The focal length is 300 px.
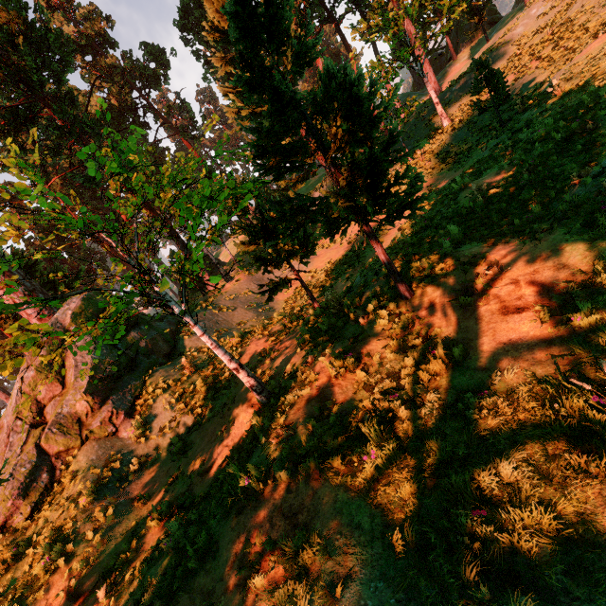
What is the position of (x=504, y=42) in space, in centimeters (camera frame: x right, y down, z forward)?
(1491, -1933, 2245)

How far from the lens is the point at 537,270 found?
528 cm

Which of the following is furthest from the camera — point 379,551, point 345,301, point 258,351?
point 258,351

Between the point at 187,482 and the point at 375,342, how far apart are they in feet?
19.8

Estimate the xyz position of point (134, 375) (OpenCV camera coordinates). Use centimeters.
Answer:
(-662, 285, 1193)

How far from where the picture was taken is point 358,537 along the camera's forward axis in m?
3.50

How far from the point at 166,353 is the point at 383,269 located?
10.7 meters

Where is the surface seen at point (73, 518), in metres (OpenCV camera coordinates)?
(-6.00, 5.63, 7.91)

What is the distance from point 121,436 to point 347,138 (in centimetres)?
1118

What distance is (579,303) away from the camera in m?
4.11

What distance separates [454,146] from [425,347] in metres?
18.8

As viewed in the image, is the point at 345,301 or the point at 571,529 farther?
the point at 345,301

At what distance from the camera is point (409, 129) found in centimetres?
2566

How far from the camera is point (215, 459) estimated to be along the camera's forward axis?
7836mm

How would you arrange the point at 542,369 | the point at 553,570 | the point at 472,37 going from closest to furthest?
the point at 553,570 < the point at 542,369 < the point at 472,37

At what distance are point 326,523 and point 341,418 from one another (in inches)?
69.6

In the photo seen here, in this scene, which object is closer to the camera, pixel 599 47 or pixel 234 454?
pixel 234 454

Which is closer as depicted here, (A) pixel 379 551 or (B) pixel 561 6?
(A) pixel 379 551

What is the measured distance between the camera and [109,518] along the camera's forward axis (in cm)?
761

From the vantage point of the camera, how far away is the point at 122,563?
630cm

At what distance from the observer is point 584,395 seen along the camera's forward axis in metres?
3.46

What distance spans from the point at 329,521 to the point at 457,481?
5.39 feet

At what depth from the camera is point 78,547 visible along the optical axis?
283 inches
